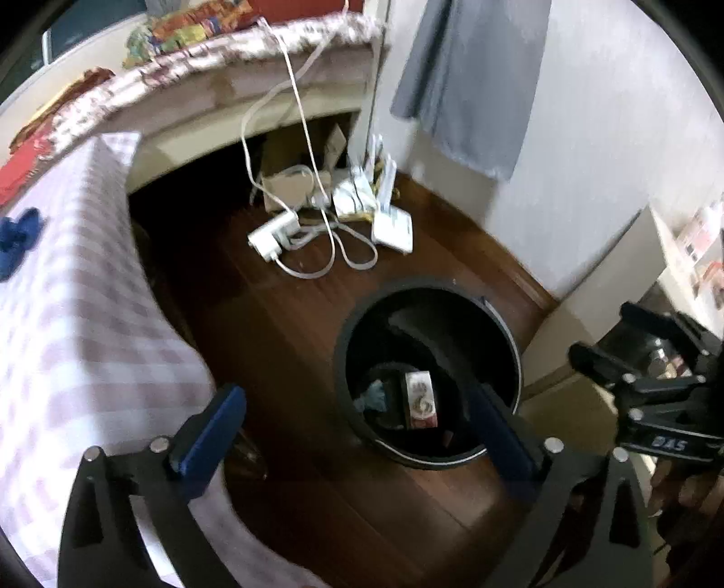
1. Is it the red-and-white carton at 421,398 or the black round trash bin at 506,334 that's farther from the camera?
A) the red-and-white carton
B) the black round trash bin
A
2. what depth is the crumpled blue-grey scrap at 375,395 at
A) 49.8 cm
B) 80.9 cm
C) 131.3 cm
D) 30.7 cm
A
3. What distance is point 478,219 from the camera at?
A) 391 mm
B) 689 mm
B
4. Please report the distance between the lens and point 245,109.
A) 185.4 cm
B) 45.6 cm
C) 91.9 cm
B
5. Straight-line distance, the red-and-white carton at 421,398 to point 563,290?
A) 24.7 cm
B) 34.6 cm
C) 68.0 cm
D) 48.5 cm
D
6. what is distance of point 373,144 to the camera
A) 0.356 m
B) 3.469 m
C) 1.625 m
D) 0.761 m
D
